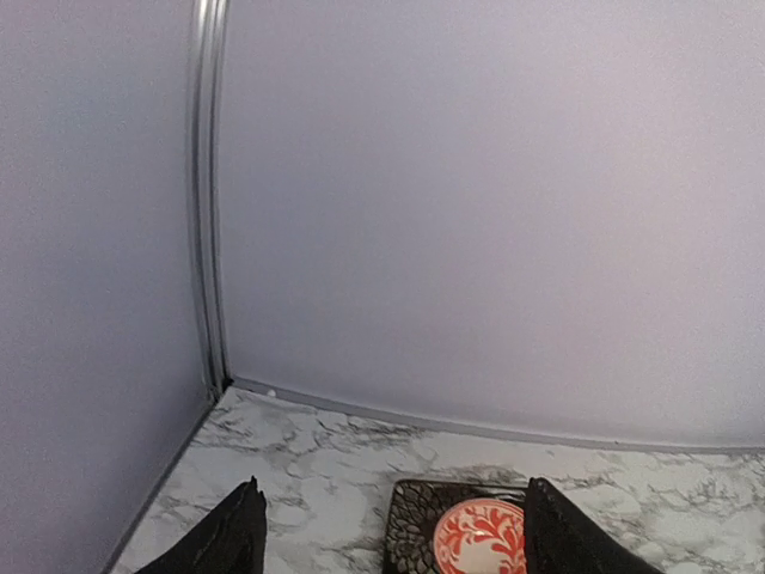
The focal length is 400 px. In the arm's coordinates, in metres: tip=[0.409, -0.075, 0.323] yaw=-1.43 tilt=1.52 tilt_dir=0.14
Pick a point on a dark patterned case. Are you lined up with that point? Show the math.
Dark patterned case: pixel (421, 502)
Going straight down, the gripper lands: below the picture
Offset right in the picture: about 0.072 m
Offset up in the picture: about 0.194 m
Picture right, in the arm's axes = (cos(yaw), sin(yaw)) = (cos(-1.43), sin(-1.43)) = (0.140, -0.990)
Picture up, in the arm's axes = (-sin(yaw), cos(yaw)) = (0.990, 0.140)
Move = offset right * picture right + offset up * picture up = 0.072 * (0.140, -0.990) + 0.194 * (0.990, 0.140) = (0.202, -0.044) m
Target = tip + move = (0.409, -0.075) + (0.202, -0.044) = (0.611, -0.119) m
Distance to move = sqrt(0.202^2 + (-0.044)^2) = 0.207 m
Lined up (within 0.02 m)? 0.207 >= 0.02, so no
